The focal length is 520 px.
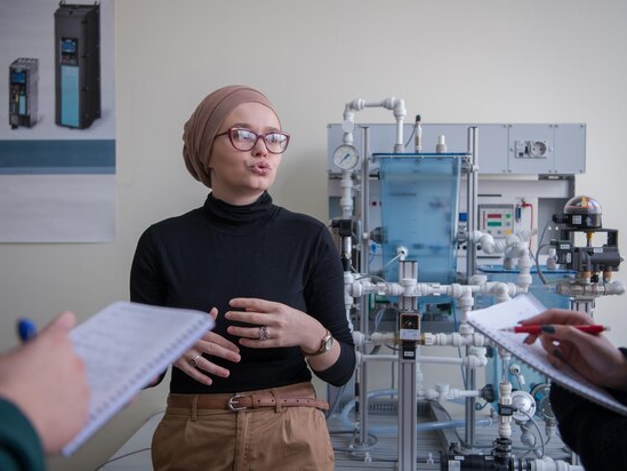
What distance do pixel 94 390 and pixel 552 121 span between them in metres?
2.56

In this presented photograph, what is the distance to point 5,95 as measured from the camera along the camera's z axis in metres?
2.59

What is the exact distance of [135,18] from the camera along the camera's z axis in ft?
8.38

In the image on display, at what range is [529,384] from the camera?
218 centimetres

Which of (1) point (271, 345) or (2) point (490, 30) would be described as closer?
(1) point (271, 345)

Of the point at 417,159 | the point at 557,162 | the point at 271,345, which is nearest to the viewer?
the point at 271,345

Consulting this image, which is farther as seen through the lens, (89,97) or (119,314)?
(89,97)

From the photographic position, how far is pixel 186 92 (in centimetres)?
257

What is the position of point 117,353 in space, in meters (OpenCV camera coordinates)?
(-0.20, 0.12, 0.51)

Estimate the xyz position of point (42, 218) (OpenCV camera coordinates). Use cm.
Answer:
(-137, -8, 260)

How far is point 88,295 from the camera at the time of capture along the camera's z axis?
2611 mm

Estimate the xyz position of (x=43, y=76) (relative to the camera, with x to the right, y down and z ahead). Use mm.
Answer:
(-1352, -799, 2568)

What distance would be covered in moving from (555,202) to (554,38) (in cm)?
79

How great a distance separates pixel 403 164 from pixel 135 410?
179 centimetres

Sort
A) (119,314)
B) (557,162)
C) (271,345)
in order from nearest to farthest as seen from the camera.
(119,314) < (271,345) < (557,162)

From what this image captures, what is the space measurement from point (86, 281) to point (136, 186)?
549mm

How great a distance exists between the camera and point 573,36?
8.30ft

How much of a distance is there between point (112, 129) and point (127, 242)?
57cm

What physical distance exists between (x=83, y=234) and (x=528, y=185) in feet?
7.21

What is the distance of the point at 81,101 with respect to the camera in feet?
8.42

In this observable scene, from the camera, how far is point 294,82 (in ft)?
8.34

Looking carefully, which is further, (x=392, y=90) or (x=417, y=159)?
(x=392, y=90)

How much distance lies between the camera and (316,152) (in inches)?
100
